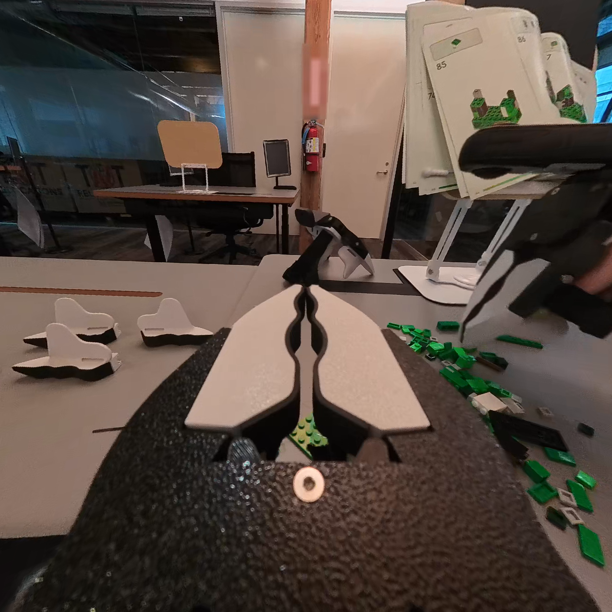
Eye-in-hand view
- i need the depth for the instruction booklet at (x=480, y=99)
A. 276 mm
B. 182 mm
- A
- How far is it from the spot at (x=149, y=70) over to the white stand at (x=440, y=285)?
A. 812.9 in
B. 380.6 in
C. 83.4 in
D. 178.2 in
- D
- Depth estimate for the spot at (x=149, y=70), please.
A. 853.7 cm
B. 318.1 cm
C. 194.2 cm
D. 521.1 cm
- B
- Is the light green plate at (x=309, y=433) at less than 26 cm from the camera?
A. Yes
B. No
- A
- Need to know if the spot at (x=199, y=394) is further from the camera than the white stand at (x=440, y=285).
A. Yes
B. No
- B
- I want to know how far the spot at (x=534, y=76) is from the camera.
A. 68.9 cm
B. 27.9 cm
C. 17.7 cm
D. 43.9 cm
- B
